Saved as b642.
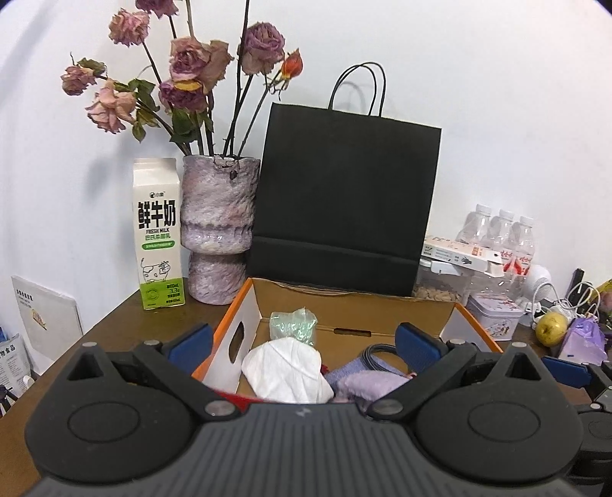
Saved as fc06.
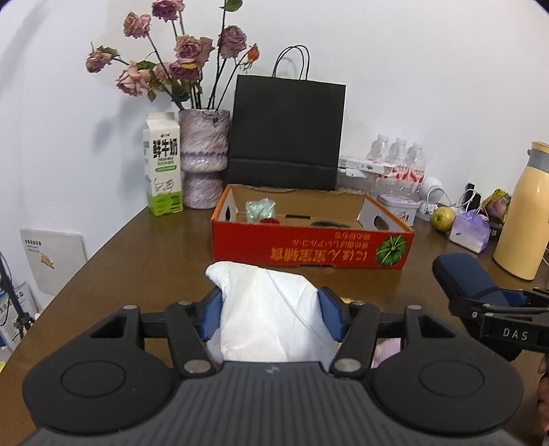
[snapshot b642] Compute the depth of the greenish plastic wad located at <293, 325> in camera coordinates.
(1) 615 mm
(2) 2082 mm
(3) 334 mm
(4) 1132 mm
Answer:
3
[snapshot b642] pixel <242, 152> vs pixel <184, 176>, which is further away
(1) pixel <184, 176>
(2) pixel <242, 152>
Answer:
2
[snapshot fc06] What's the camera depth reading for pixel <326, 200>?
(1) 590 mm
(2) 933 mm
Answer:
1
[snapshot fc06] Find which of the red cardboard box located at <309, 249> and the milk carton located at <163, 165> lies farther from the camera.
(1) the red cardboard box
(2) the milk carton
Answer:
2
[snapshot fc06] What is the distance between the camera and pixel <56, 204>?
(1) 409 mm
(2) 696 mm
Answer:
2
